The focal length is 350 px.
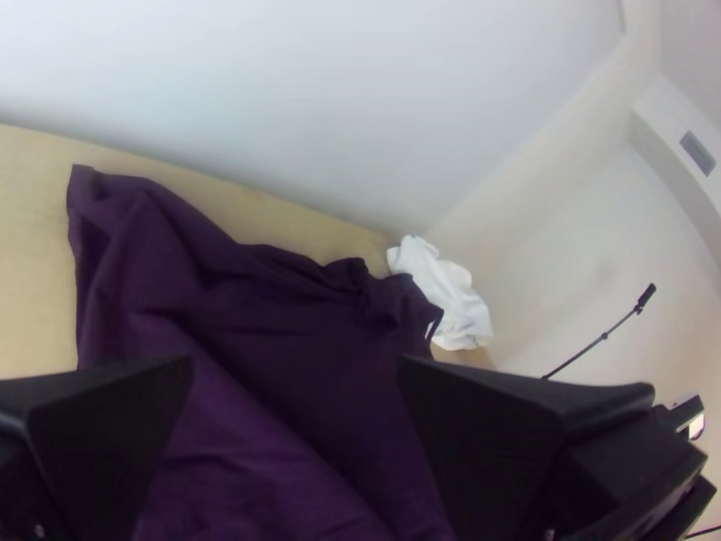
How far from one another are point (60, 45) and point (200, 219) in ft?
1.392

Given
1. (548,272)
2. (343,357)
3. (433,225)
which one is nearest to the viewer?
(343,357)

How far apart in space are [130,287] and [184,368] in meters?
0.191

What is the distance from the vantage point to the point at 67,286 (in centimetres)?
20.0

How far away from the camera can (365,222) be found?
106.6cm

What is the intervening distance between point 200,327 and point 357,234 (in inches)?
18.08

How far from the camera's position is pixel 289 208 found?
55.5 cm

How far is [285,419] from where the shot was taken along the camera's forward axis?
27.7 centimetres

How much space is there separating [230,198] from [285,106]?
11.14 inches

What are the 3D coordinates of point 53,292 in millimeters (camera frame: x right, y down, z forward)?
(-232, 16, 187)

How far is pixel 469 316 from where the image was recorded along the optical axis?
722mm

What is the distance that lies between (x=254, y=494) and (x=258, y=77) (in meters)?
0.623

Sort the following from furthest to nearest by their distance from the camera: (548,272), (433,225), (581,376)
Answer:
(548,272) > (581,376) > (433,225)

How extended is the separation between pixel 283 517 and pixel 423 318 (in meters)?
0.403

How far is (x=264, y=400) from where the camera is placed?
27.6cm

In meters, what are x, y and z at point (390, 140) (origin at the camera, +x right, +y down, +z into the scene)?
(0.083, -0.323, 0.825)

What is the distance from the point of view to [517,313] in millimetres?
1905

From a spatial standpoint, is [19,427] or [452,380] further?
[452,380]

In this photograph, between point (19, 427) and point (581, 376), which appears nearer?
point (19, 427)

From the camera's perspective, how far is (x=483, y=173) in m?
1.139

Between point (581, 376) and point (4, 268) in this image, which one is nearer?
point (4, 268)

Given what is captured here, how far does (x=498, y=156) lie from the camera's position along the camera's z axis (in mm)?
1095

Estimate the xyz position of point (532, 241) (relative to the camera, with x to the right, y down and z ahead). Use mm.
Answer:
(1044, -171, 1896)
